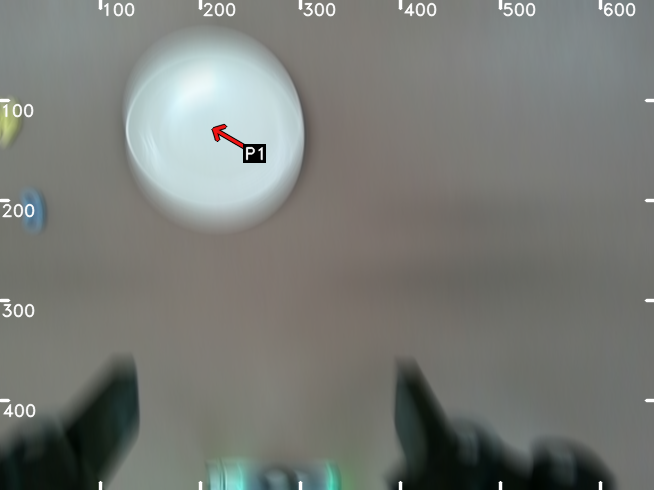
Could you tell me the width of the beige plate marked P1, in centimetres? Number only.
19.9
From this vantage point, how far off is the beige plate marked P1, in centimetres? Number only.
51.0
